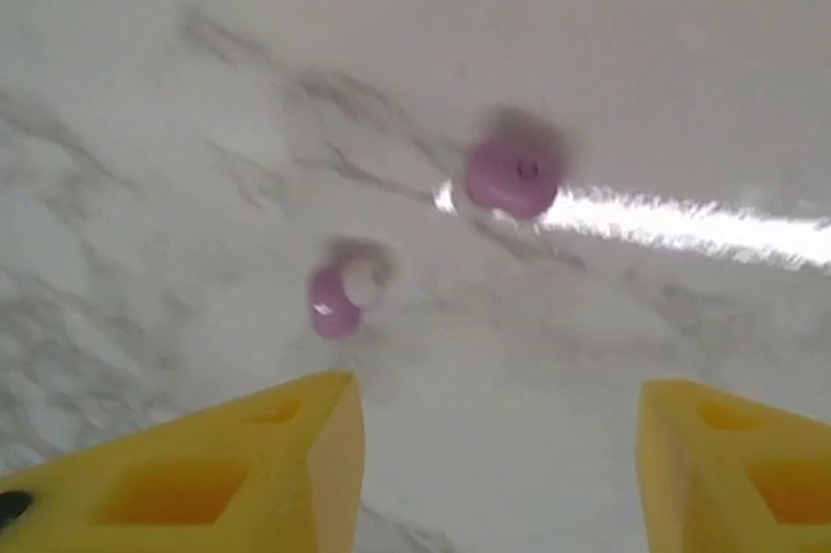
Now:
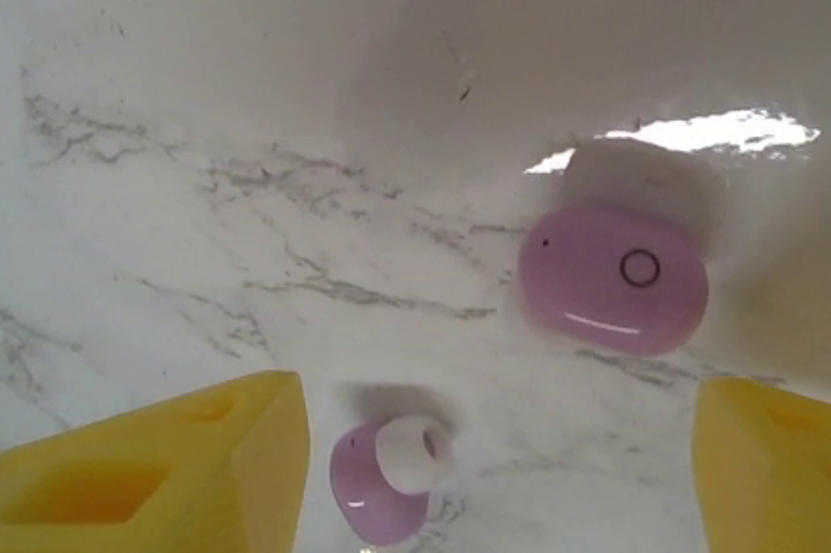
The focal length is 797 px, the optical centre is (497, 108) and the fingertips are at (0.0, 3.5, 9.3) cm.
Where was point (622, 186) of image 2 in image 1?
[527, 135]
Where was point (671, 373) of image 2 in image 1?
[529, 249]
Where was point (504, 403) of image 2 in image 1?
[426, 259]
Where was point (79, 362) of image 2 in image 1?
[128, 197]
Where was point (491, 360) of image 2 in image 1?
[427, 230]
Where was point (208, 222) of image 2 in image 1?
[277, 112]
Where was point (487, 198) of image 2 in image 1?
[455, 129]
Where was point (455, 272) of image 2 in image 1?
[423, 169]
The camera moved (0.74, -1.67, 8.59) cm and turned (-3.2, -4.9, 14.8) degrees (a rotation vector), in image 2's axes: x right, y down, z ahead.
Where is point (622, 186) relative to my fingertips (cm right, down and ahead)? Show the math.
Match in image 1: (527, 135)
Lens distortion: small
Without the rotation = (527, 135) rotated by (3.2, 4.9, -14.8) degrees = (595, 74)
Shift in y = 74 - 186 = -112 px
Pixels from centre = 74 - 108 = -34 px
Depth = (focal length × move down - pixels from centre × move ahead) / shift = (797 × (-1.67) - (-34) × 8.59) / (-112) = (-1330.99 - (-292.06)) / (-112) = -1038.93 / (-112) = 9.3 cm
Right of the camera = (x - centre x) × depth / focal length = (622 - 497) × 9.3 / 797 = 1.5 cm
Down from the camera = (y - centre y) × depth / focal length = (186 - 108) × 9.3 / 797 = 0.9 cm
Offset = (right, down, depth) - fingertips = (1.5, 0.9, 9.3) - (0.0, 3.5, 9.3) = (1.5, -2.6, 0.0) cm
Is that point where the fingertips would close? no
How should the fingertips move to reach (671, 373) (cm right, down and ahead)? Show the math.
Match in image 1: (529, 249)
Lens distortion: small
Without the rotation = (529, 249) rotated by (3.2, 4.9, -14.8) degrees = (626, 183)
Shift in y = 183 - 373 = -190 px
Pixels from centre = 183 - 108 = 75 px
Depth = (focal length × move down - pixels from centre × move ahead) / shift = (797 × (-1.67) - 75 × 8.59) / (-190) = (-1330.99 - 644.25) / (-190) = -1975.24 / (-190) = 10.4 cm
Right of the camera = (x - centre x) × depth / focal length = (671 - 497) × 10.4 / 797 = 2.3 cm
Down from the camera = (y - centre y) × depth / focal length = (373 - 108) × 10.4 / 797 = 3.5 cm
Offset = (right, down, depth) - fingertips = (2.3, 3.5, 10.4) - (0.0, 3.5, 9.3) = (2.3, 0.0, 1.1) cm
Is that point where the fingertips would close? maybe
